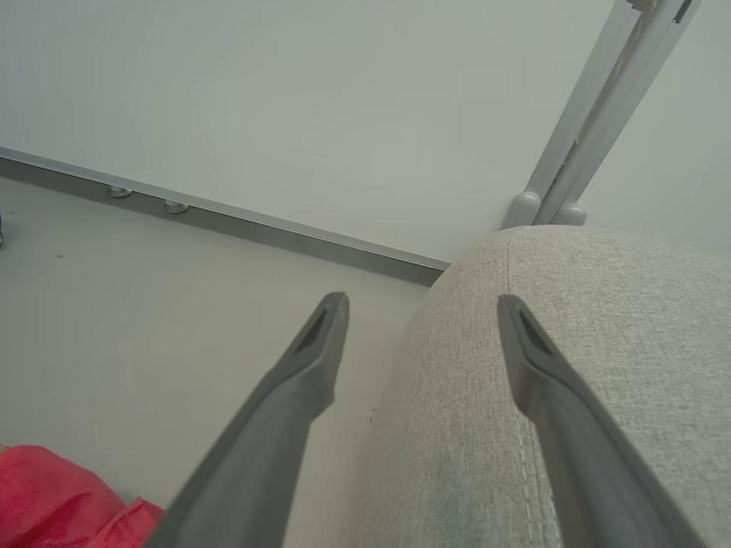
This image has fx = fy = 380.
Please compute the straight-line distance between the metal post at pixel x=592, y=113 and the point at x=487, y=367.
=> 43.6 cm
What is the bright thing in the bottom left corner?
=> Red fabric
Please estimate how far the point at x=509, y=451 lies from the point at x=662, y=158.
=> 52.1 cm
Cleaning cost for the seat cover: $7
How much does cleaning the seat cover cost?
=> Cleaning the seat cover costs $7.
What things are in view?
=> Gripper fingers, beige upholstered seat, red fabric, white panels, metal posts
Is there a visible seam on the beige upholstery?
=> Yes, there is
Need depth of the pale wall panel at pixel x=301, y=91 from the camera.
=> 51.7 cm
